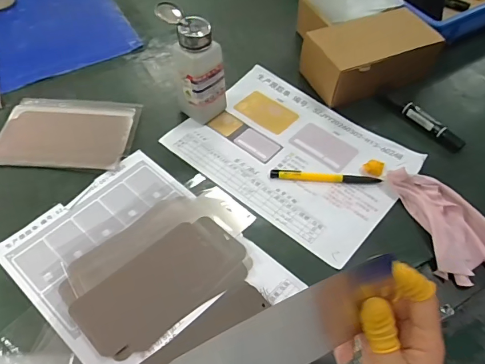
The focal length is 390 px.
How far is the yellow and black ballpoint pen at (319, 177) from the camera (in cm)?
49.6
